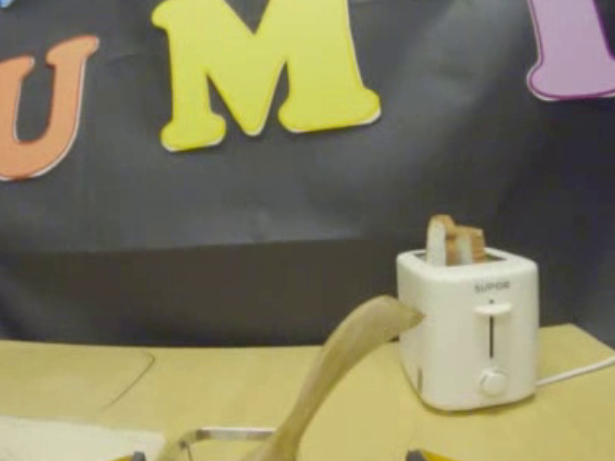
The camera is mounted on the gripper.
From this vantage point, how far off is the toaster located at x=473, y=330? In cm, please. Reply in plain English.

Approximately 46.7 cm.

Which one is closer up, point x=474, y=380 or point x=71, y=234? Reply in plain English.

Pretty sure it's point x=474, y=380.

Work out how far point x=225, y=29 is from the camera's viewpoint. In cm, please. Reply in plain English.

The depth is 75.6 cm.

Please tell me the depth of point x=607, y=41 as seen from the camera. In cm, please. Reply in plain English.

56.8 cm from the camera.

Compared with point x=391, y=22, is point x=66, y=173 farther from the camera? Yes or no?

Yes.

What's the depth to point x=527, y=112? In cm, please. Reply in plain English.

Roughly 62.2 cm from the viewpoint.

